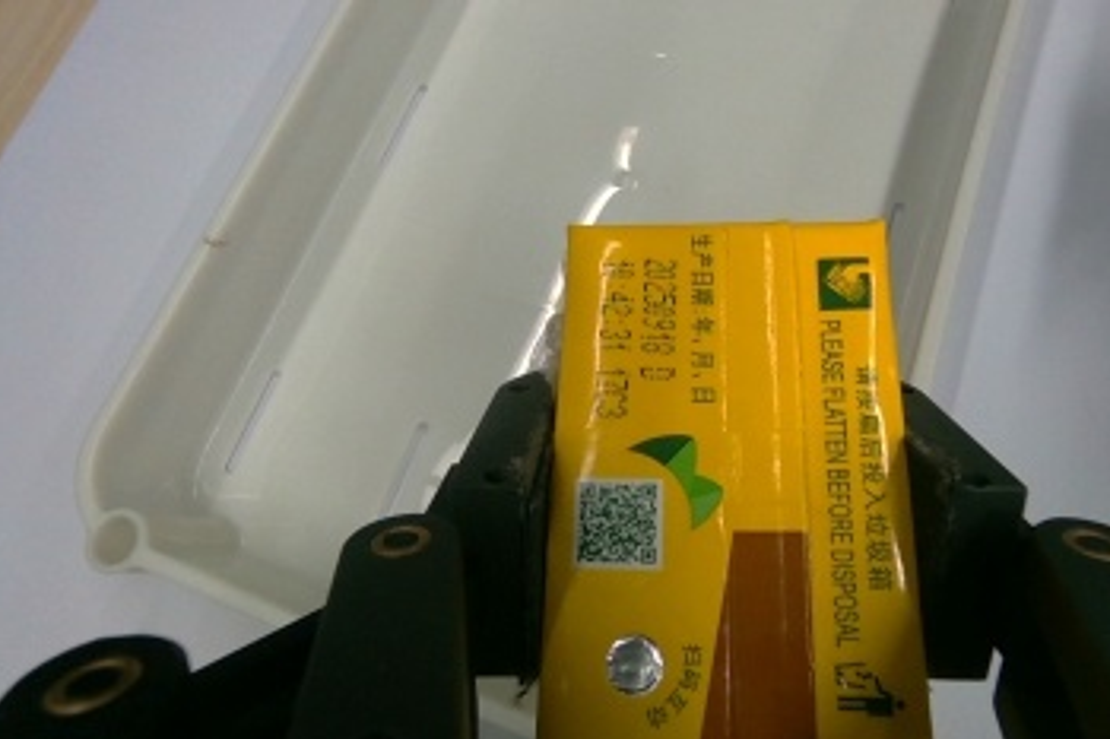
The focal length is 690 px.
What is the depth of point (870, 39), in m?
0.240
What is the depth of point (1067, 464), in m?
0.196
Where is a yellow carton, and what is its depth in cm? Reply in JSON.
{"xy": [734, 642], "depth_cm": 7.5}
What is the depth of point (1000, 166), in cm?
22.3
